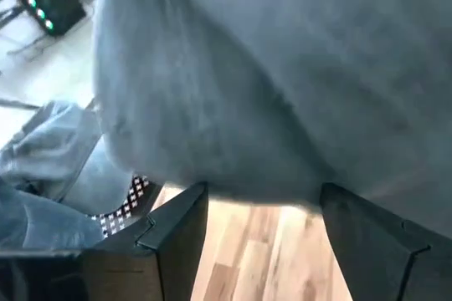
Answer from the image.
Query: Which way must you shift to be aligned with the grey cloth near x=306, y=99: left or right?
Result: right
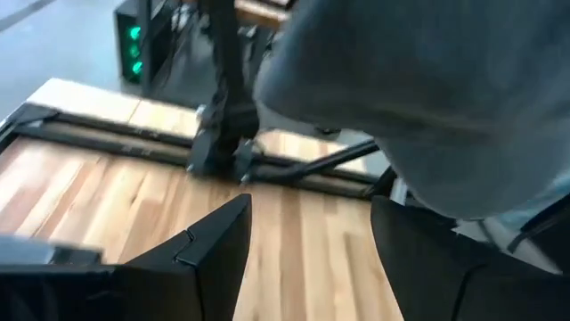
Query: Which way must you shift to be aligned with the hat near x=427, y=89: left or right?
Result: right
